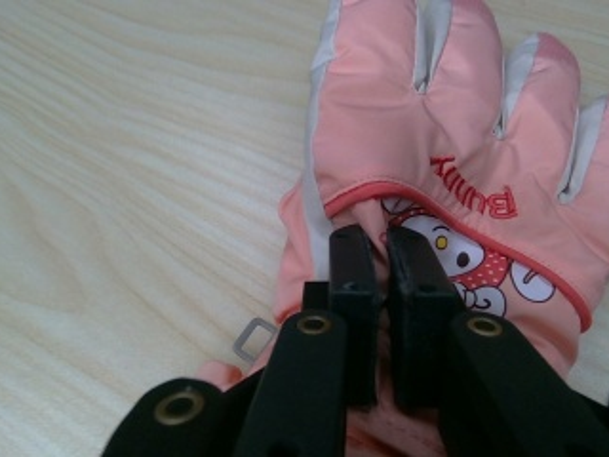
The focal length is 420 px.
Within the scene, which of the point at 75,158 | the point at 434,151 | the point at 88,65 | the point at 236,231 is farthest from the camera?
the point at 88,65

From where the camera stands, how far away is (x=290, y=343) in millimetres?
66

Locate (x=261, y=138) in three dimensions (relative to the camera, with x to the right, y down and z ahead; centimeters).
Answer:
(-1.7, -3.7, 17.0)

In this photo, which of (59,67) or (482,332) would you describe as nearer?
(482,332)

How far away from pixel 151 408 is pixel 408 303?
44 mm

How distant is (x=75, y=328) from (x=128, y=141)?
7.7cm

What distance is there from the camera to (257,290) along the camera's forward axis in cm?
14.3

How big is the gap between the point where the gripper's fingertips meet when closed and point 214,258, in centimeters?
6.2

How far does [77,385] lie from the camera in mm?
138

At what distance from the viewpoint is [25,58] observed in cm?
20.7

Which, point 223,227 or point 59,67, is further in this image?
point 59,67

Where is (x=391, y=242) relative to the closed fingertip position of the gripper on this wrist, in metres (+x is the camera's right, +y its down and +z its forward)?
(0.004, -0.003, -0.017)

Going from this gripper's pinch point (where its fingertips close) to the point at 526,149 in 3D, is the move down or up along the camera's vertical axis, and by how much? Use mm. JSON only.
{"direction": "up", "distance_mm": 30}

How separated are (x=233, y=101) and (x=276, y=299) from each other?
9.7 centimetres

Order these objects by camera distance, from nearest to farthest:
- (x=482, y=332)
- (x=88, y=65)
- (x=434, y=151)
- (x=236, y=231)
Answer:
(x=482, y=332)
(x=434, y=151)
(x=236, y=231)
(x=88, y=65)

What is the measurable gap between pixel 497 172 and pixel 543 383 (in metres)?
0.076

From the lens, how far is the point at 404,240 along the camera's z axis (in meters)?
0.095

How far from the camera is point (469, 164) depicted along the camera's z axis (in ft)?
0.376

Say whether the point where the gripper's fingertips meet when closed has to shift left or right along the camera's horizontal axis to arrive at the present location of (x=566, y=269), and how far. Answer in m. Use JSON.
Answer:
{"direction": "right", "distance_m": 0.045}

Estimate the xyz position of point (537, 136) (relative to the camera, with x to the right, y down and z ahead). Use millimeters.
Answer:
(69, -27, 117)

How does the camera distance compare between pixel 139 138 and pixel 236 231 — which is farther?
pixel 139 138

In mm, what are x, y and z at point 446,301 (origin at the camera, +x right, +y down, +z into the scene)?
(25, 13, 72)

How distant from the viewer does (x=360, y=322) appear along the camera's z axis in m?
0.076

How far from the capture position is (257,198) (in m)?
0.158

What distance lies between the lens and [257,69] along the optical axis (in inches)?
7.28

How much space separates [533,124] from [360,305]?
0.282ft

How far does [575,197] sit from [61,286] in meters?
0.170
